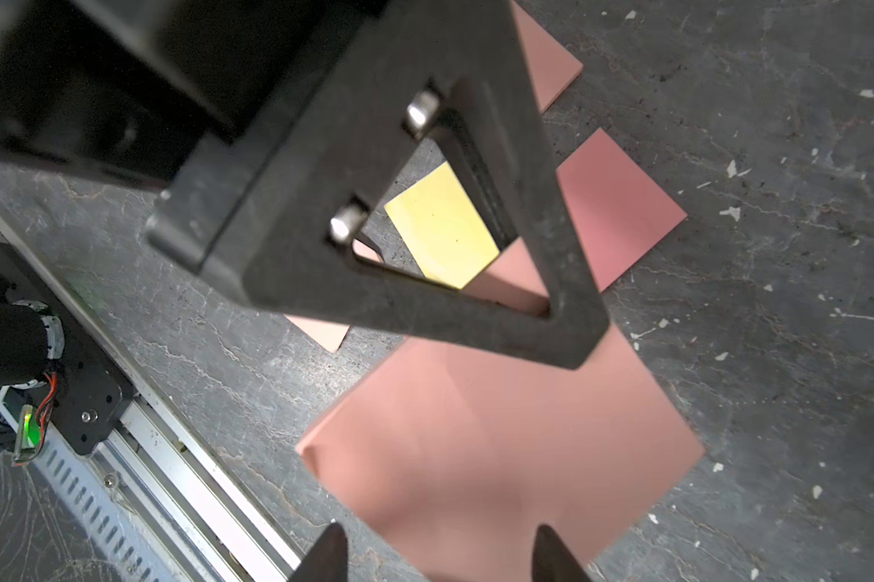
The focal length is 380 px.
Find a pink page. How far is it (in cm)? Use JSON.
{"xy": [473, 446], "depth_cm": 10.0}
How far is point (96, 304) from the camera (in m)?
0.331
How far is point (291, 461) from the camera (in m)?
0.291
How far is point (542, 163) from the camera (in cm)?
7.6
